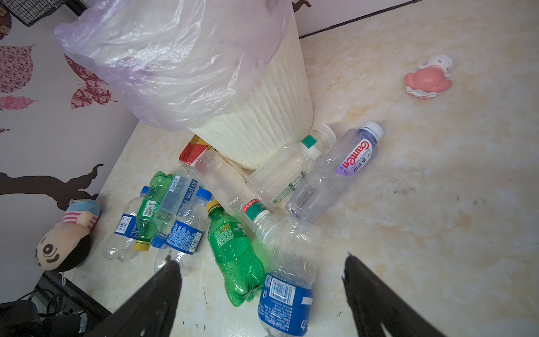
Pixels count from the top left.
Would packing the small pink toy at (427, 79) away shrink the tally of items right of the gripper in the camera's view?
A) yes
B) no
A
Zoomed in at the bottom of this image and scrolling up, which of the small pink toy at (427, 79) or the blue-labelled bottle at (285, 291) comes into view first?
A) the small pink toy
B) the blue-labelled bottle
B
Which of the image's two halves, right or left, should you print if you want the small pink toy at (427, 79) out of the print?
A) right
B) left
B
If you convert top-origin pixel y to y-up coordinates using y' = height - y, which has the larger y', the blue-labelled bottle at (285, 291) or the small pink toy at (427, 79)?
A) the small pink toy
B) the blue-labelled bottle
A
